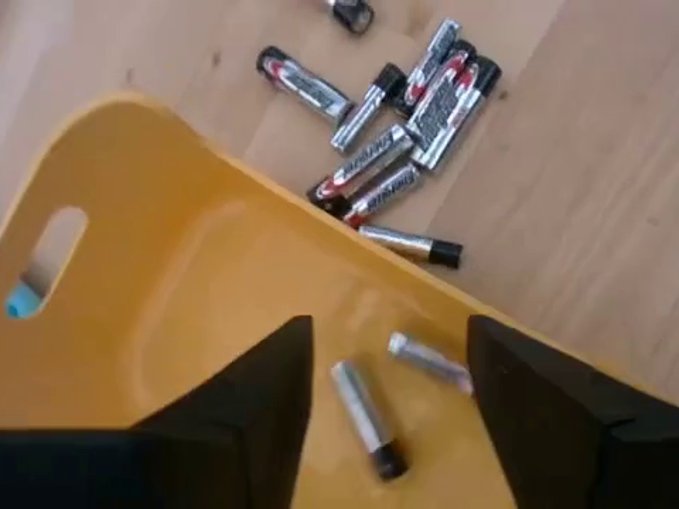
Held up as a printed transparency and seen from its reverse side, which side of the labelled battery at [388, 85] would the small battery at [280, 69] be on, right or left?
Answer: right
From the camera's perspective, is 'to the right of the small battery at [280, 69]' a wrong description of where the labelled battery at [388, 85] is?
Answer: no
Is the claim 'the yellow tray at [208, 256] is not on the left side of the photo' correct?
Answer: no
